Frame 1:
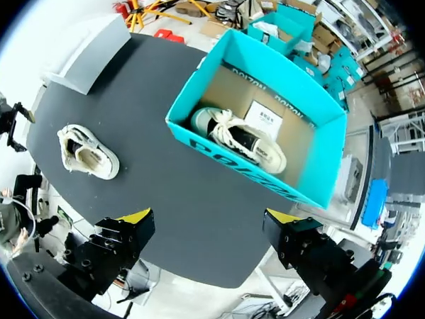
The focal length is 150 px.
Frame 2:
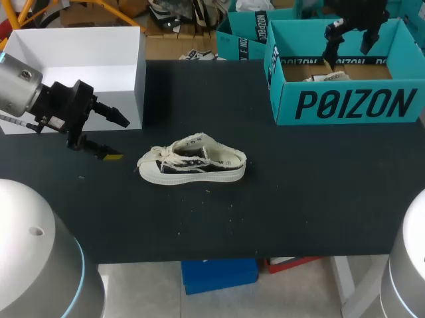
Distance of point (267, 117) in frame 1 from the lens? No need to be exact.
I'd say 418 millimeters.
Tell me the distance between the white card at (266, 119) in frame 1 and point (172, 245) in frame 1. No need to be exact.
About 460 millimeters, straight-line.
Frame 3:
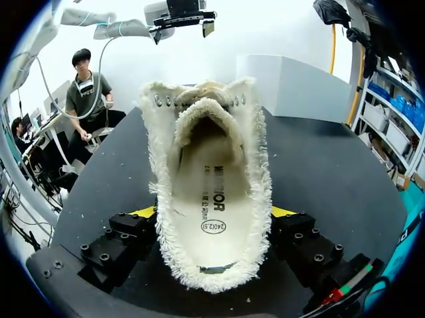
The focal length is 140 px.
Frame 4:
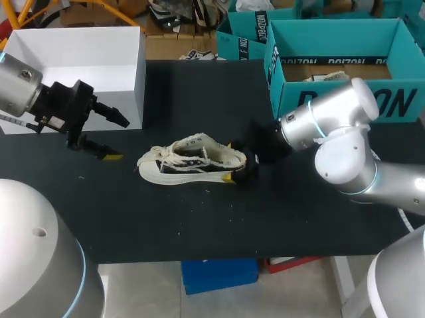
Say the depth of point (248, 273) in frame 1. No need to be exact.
About 388 millimeters from the camera.
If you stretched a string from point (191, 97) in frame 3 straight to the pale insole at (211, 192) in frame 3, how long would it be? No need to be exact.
Roughly 104 millimeters in a straight line.
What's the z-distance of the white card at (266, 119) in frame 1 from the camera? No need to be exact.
417 millimeters.
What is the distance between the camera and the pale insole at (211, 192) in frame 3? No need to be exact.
Approximately 115 millimeters.
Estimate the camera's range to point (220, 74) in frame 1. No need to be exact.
Roughly 401 millimeters.
